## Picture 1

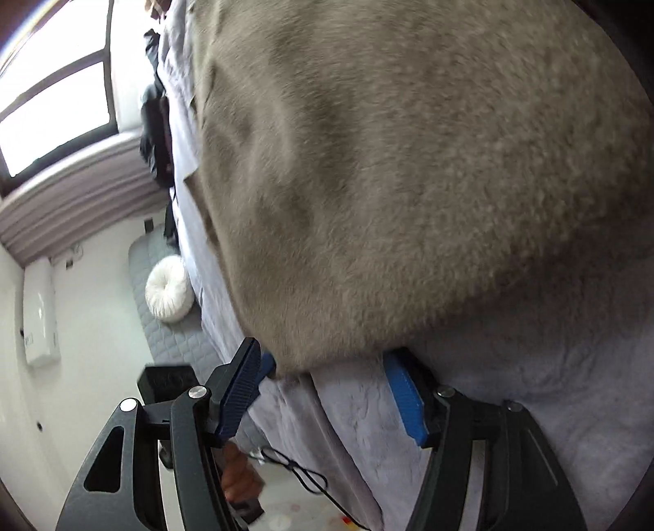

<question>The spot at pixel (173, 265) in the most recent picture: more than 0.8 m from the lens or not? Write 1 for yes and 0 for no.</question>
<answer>1</answer>
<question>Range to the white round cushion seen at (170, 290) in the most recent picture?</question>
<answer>Approximately 1.197 m.</answer>
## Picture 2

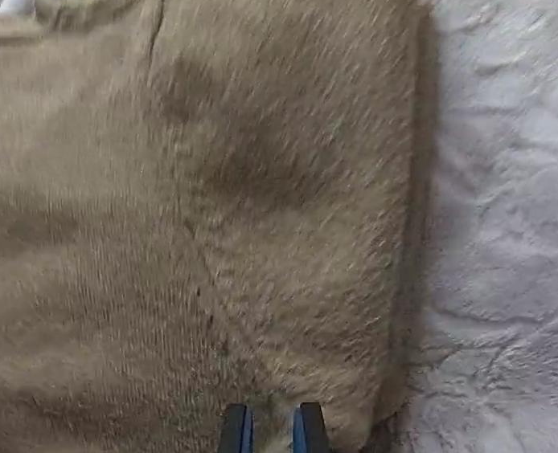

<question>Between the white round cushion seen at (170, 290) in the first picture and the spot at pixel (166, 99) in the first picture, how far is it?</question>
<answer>About 1.014 m.</answer>
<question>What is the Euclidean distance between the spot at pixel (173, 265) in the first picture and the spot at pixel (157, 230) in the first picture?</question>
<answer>Best guess: 0.523 m.</answer>
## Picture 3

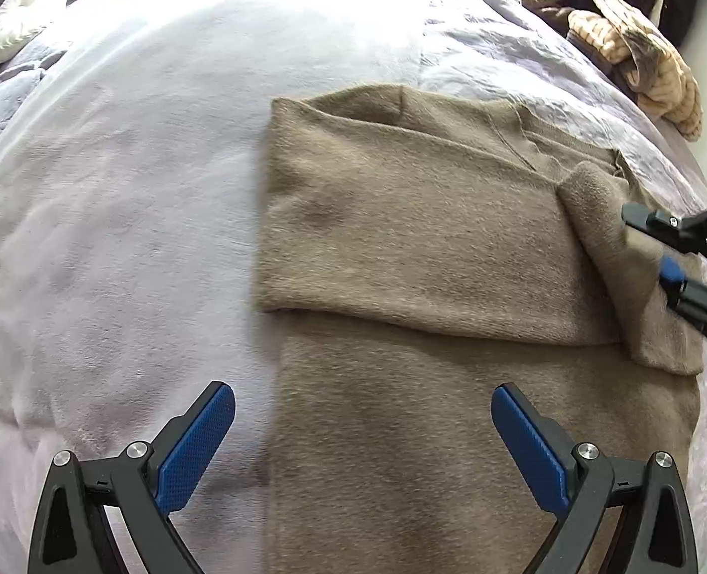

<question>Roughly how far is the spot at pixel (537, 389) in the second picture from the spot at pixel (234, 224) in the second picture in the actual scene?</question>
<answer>Best guess: 0.111 m.</answer>
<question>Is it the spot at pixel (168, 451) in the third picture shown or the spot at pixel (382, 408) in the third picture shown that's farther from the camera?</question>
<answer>Farther: the spot at pixel (382, 408) in the third picture shown</answer>
